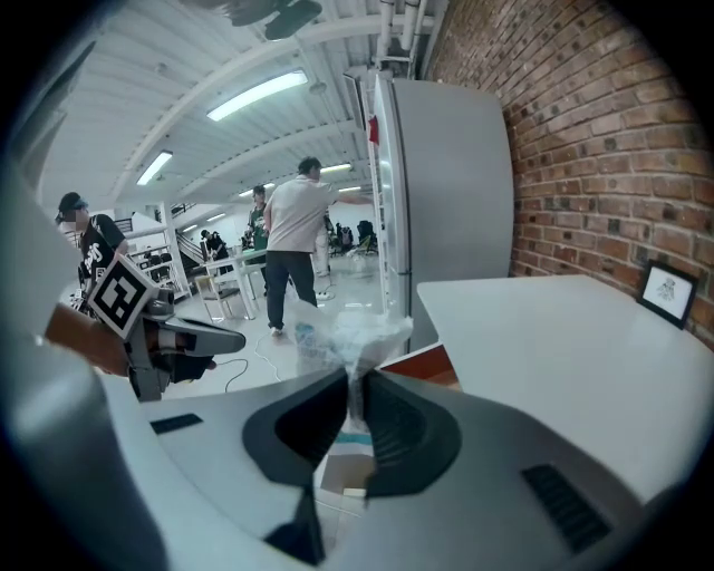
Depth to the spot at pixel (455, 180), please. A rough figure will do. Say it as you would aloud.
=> Fifty-three centimetres.
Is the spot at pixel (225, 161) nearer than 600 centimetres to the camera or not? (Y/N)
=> Y.
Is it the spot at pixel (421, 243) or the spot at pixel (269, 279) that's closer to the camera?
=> The spot at pixel (421, 243).
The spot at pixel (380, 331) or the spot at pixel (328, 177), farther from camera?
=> The spot at pixel (328, 177).
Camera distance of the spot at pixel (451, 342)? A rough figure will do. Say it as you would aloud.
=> Nineteen centimetres.
